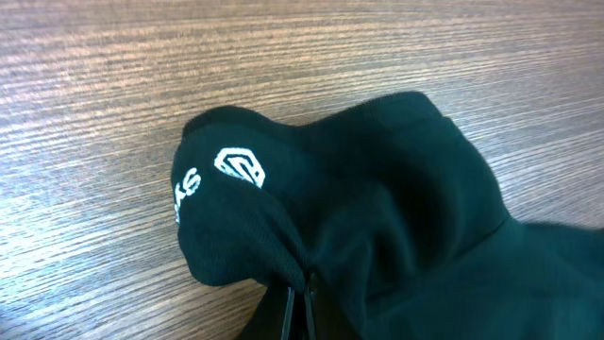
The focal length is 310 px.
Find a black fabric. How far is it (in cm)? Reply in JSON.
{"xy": [376, 209], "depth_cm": 14.5}
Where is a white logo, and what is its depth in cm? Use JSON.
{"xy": [236, 161], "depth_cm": 12.6}
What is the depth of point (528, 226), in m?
0.19
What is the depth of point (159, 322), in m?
0.12
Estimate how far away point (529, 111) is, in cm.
20.9
